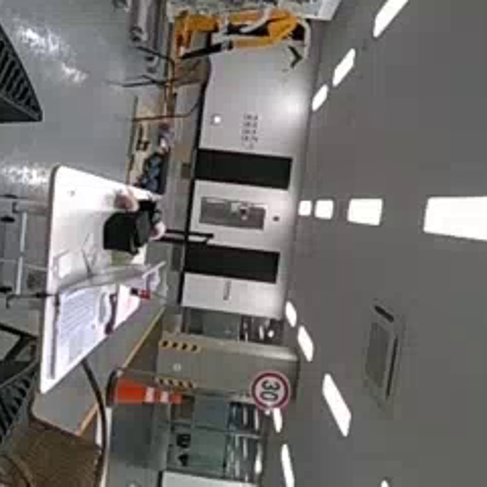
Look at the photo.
Prompt: If this photo were rotated 90 degrees clockwise, would the traffic cone be above or below the round red-rimmed sign?
A. above
B. below
Response: A

Prompt: Assuming x increases rightward, does the traffic cone have a larger x-coordinate than the image's centre pixel?
A. yes
B. no
Response: B

